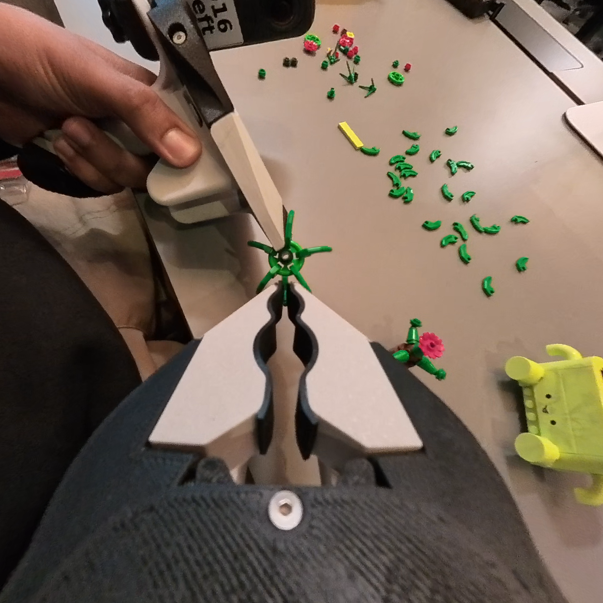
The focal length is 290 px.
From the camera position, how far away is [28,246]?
14.8cm

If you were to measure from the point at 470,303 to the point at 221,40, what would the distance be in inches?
10.13

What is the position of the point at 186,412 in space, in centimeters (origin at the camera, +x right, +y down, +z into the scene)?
(-2.8, 2.8, 6.9)

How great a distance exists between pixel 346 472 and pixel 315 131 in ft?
0.94

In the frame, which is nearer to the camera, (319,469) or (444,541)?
(444,541)

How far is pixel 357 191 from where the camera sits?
0.833 feet

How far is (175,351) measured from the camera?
0.23 m

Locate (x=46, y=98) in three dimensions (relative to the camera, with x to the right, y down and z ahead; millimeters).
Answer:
(-126, -99, 139)

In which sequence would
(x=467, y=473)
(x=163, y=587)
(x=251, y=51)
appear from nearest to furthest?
(x=163, y=587) → (x=467, y=473) → (x=251, y=51)

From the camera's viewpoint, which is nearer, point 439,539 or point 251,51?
point 439,539

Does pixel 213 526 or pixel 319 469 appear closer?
pixel 213 526

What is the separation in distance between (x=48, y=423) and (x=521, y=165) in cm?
45.4

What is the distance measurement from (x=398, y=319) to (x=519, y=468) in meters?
0.12

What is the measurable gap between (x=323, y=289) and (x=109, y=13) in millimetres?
215

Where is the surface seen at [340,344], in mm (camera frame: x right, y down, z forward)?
(12, 14, 93)

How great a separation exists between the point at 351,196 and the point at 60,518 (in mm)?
253

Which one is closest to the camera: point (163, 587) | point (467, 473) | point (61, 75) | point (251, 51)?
point (163, 587)

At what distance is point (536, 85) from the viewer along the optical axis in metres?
0.42

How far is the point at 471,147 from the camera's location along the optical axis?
324 millimetres

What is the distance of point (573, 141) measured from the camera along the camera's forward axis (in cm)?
38.3

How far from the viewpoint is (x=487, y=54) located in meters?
0.43

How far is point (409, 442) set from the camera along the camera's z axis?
6.5cm

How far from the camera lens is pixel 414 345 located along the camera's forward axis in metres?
0.18
